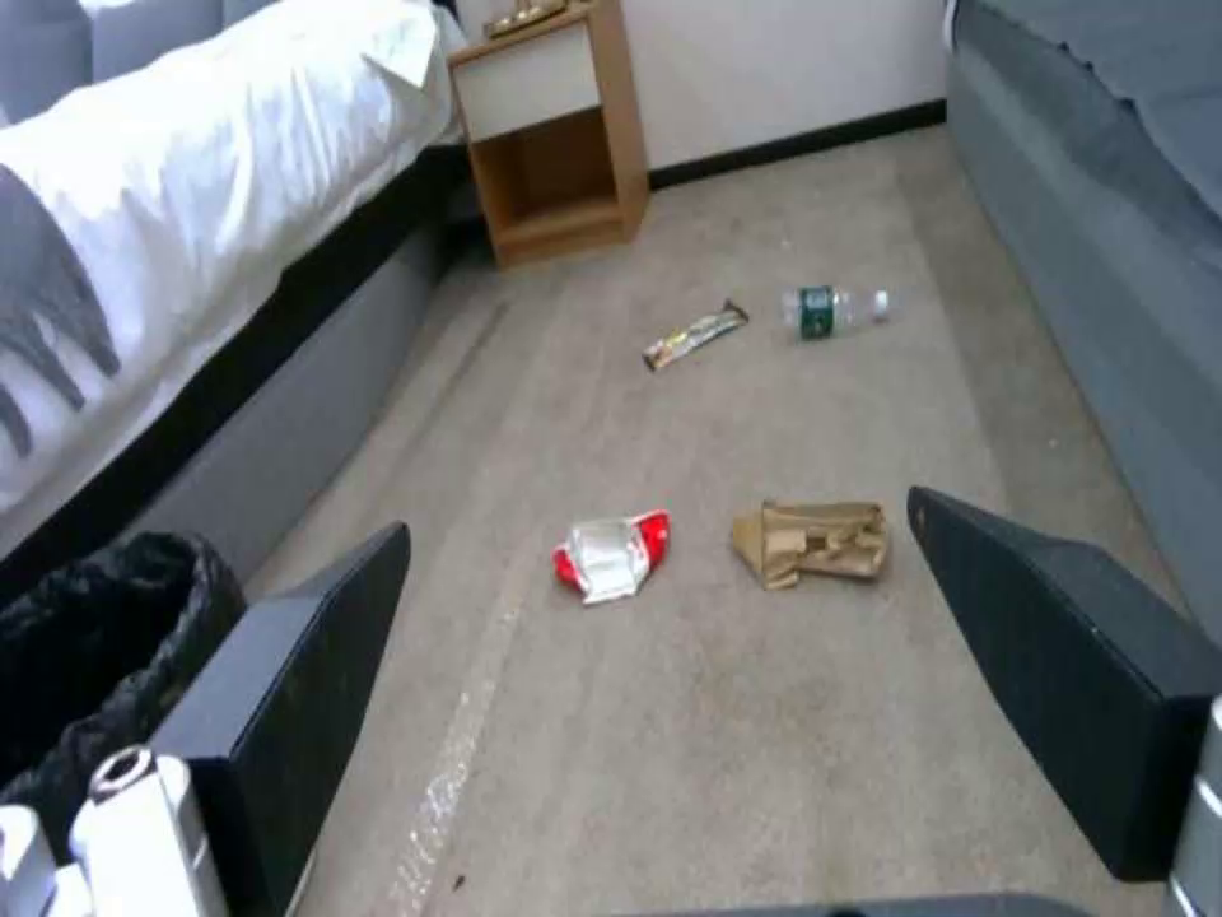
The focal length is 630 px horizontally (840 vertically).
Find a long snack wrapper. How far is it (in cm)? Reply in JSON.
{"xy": [694, 335], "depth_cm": 119.8}
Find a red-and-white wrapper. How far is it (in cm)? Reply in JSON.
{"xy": [611, 558], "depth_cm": 80.2}
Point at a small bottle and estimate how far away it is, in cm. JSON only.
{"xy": [830, 311], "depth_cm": 105.6}
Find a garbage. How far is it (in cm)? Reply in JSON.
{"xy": [656, 516], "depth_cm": 83.6}
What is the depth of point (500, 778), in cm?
65.4
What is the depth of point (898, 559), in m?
0.710
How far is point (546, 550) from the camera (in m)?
0.890
